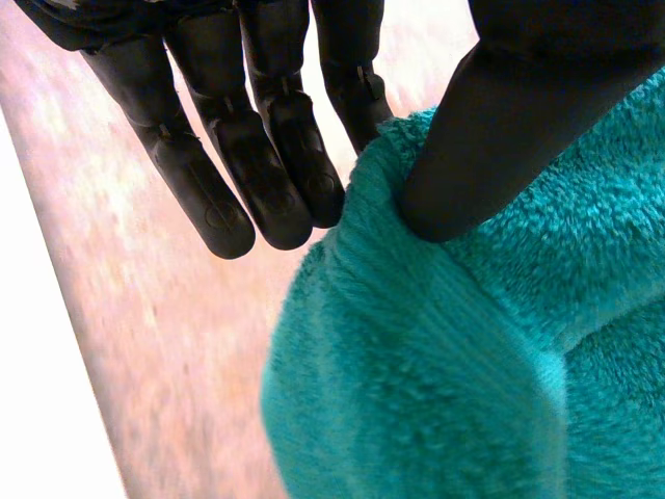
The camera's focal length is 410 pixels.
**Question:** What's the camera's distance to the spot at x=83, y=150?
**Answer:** 0.57 metres

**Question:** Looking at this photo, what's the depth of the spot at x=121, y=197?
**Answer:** 0.57 metres

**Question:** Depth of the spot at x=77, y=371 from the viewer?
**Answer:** 0.52 metres

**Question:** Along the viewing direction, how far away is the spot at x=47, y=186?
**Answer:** 0.57 metres

